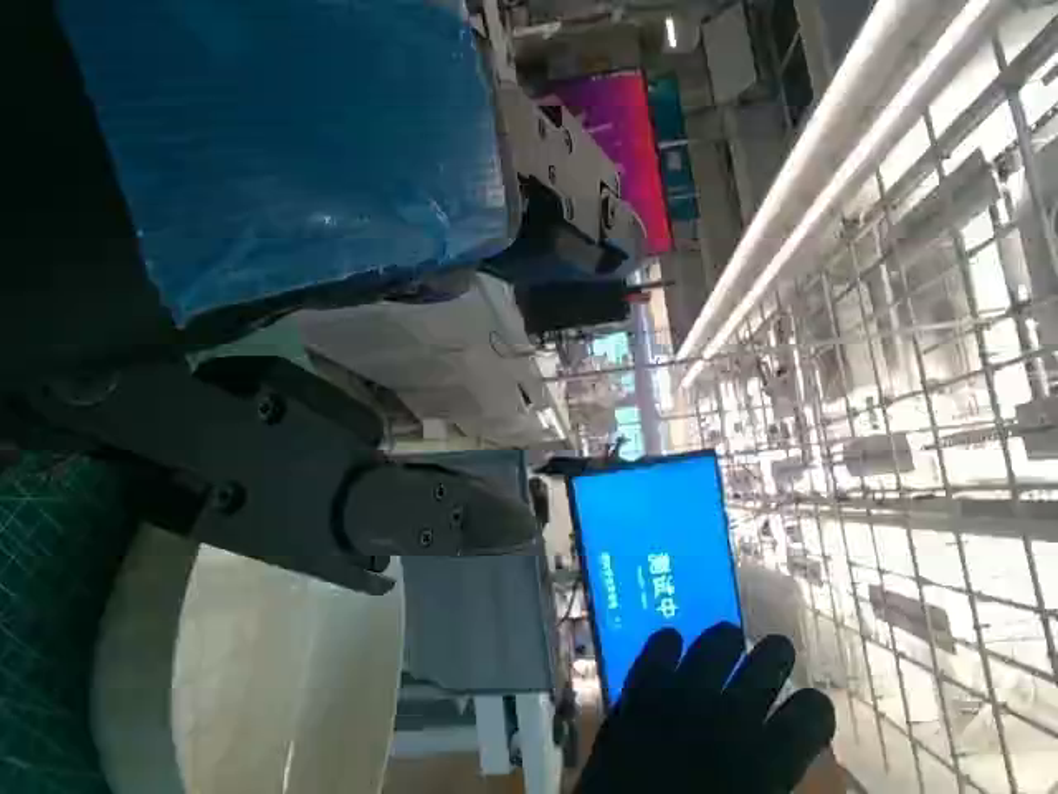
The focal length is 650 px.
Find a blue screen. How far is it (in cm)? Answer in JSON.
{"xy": [653, 563], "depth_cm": 145.3}
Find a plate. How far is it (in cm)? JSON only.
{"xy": [248, 677], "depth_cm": 35.0}
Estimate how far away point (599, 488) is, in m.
1.495
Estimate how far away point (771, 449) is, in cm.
542.6
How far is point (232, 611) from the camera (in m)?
0.342
